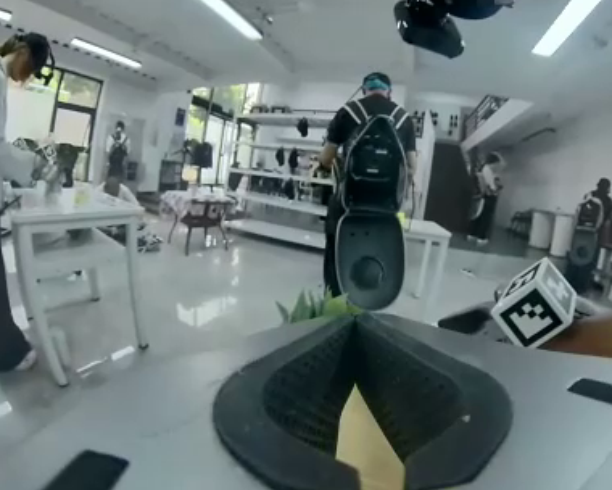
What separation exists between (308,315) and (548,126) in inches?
213.72

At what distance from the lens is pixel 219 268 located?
253.9cm

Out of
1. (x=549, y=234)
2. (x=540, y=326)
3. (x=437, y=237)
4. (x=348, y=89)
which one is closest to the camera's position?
(x=540, y=326)

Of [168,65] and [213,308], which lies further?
[168,65]

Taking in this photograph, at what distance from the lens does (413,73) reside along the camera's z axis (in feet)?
8.722

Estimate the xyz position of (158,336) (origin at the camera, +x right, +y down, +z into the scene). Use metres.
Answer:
(-0.924, 0.590, 1.460)

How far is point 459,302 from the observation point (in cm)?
215.2

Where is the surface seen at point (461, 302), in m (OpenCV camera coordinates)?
(1.514, 0.632, 2.154)

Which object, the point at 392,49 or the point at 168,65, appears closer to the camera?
the point at 392,49

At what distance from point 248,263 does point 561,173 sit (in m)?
5.311

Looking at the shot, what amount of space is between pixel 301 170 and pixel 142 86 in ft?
13.731

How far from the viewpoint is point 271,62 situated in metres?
3.246

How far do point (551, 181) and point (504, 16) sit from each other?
351.1cm

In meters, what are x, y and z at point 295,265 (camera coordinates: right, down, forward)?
(-0.122, 0.235, 2.874)

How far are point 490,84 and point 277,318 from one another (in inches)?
152.00

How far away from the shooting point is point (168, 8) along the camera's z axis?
193.8 centimetres

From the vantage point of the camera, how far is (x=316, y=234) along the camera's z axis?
145.28 inches

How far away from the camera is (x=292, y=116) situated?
118.69 inches

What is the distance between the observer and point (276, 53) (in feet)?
9.139

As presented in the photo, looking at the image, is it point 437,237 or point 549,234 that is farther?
point 549,234

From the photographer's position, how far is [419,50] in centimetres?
221.2

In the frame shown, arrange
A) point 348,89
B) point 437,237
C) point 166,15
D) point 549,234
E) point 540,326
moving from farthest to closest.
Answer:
point 348,89 → point 549,234 → point 166,15 → point 437,237 → point 540,326

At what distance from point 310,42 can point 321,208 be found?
7.503ft
